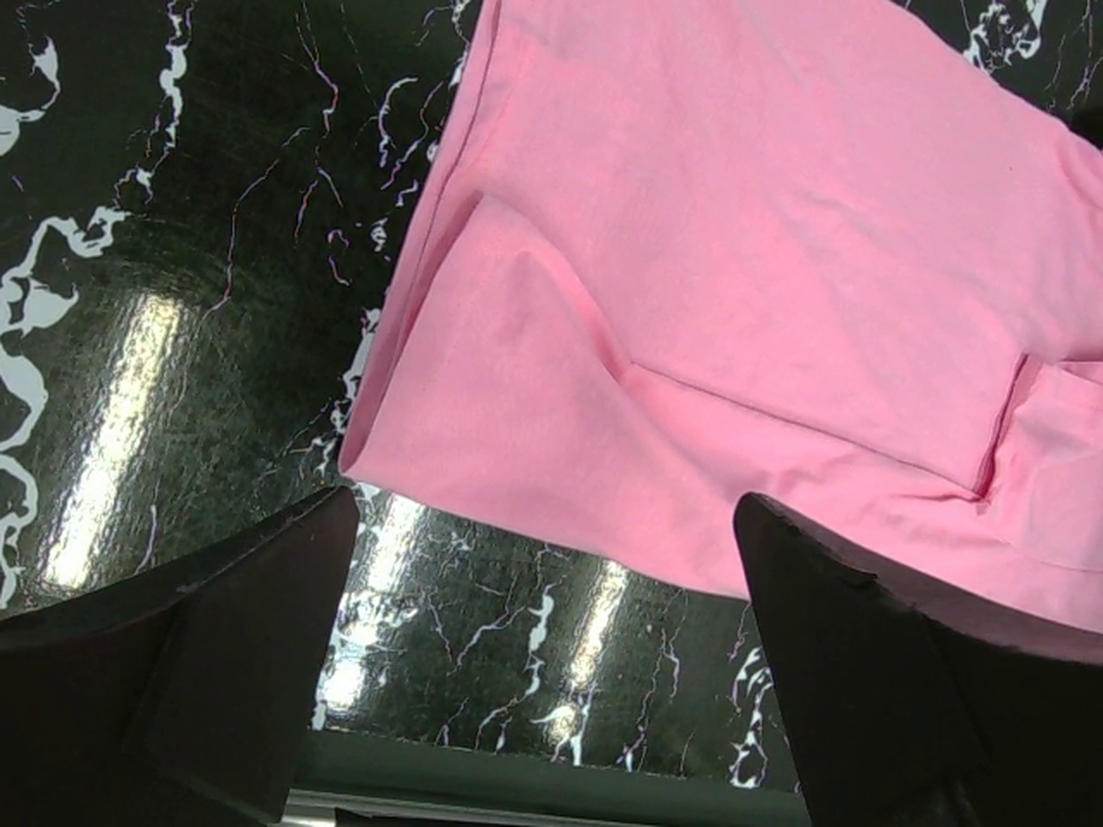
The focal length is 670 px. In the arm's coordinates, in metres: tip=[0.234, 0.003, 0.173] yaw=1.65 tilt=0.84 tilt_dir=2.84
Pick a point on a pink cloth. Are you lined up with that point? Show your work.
Pink cloth: pixel (736, 248)
Where the gripper would land, going straight down: (413, 429)
Error right in the image ≈ 0.171 m
Error up in the image ≈ 0.089 m
Image right, in the arm's axes = (cos(yaw), sin(yaw)) = (cos(1.65), sin(1.65)) = (-0.079, 0.997)
Image up, in the arm's axes = (-sin(yaw), cos(yaw)) = (-0.997, -0.079)
Move = error right × image right + error up × image up = 0.171 × (-0.079, 0.997) + 0.089 × (-0.997, -0.079) = (-0.102, 0.163) m
Target = tip + move = (0.234, 0.003) + (-0.102, 0.163) = (0.132, 0.166) m
Distance to move = √((-0.102)² + 0.163²) = 0.192 m
Lined up (within 0.02 m)? 0.192 ≥ 0.02, so no
